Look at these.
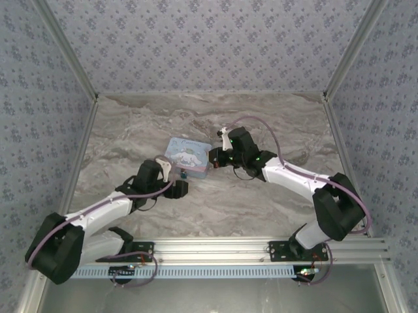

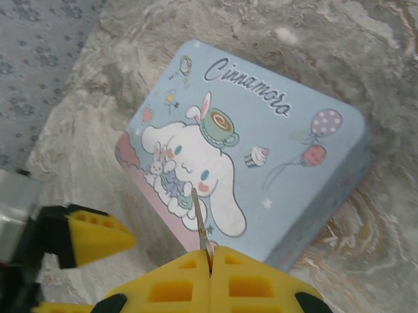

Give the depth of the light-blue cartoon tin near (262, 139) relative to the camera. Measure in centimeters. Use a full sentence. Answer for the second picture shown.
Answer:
The light-blue cartoon tin near (262, 139) appears at a camera distance of 17.1 centimetres.
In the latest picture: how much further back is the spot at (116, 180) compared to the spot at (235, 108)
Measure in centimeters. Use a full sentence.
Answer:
The spot at (116, 180) is more remote from the camera than the spot at (235, 108) by 17.0 centimetres.
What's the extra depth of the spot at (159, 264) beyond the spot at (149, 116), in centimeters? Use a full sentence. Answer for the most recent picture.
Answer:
The depth gap between the spot at (149, 116) and the farther spot at (159, 264) is 3.8 centimetres.
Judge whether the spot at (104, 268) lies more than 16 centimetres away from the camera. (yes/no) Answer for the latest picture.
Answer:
Yes.
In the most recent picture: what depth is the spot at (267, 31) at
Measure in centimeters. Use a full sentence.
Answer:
The spot at (267, 31) has a depth from the camera of 29.4 centimetres.
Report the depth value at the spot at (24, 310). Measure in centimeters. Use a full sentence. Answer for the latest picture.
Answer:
From the lens, the spot at (24, 310) is about 16.2 centimetres away.
